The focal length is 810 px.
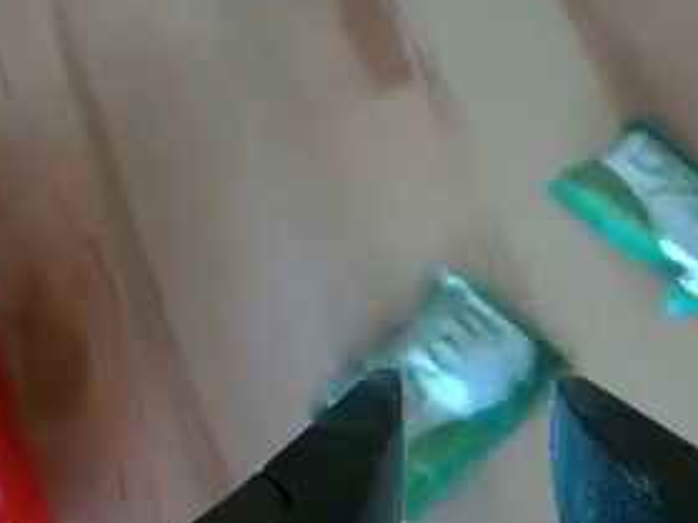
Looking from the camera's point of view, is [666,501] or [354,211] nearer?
[666,501]

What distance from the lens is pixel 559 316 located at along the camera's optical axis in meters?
0.190

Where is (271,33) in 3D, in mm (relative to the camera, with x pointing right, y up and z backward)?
(-20, 61, -223)

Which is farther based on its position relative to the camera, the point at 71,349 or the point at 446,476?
the point at 71,349

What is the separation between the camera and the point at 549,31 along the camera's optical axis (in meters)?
0.211

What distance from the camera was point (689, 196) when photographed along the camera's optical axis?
7.29 inches

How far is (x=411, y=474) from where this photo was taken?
7.11 inches

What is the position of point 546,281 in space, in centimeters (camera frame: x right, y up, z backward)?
(4.8, -0.5, -19.2)

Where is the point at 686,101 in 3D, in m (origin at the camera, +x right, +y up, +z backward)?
(0.086, 0.041, -0.200)

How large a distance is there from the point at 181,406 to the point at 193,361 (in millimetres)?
11

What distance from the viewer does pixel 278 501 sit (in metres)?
0.070

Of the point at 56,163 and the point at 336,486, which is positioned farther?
the point at 56,163

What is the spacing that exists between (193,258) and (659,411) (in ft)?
0.389

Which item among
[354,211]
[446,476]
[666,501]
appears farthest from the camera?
[354,211]

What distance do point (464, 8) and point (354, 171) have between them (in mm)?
54

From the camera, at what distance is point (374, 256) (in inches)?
7.90

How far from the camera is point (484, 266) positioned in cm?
19.6

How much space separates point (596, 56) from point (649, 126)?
2.5 centimetres

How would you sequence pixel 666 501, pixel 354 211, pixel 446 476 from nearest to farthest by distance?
1. pixel 666 501
2. pixel 446 476
3. pixel 354 211

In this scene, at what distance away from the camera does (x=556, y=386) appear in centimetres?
10.4

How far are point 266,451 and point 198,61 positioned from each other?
106 millimetres

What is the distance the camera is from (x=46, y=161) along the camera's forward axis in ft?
0.727
